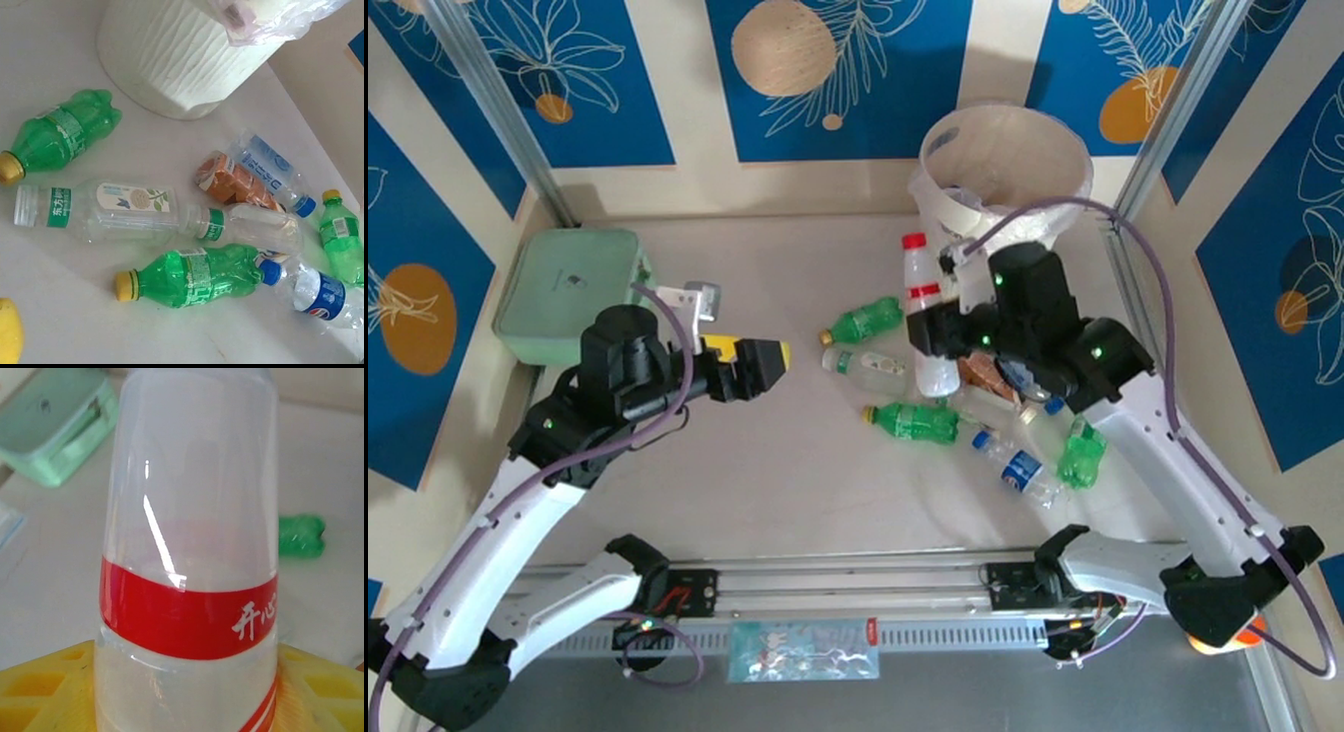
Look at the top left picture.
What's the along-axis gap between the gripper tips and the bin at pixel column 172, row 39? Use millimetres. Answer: 427 mm
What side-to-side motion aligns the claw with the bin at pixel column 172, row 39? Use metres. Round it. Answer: left 0.05 m
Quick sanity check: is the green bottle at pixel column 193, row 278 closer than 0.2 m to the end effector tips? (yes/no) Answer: no
